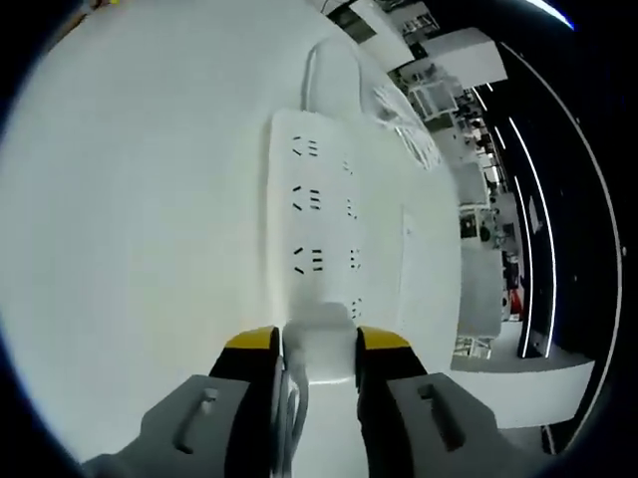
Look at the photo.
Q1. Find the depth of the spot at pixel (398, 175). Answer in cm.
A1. 34.7 centimeters

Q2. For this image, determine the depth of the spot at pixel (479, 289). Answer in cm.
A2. 85.6 centimeters

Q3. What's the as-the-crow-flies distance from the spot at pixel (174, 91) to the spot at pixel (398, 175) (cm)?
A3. 35.2 centimeters

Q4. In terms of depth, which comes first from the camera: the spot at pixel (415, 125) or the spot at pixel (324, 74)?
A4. the spot at pixel (324, 74)

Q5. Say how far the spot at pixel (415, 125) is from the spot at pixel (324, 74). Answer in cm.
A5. 21.5 centimeters

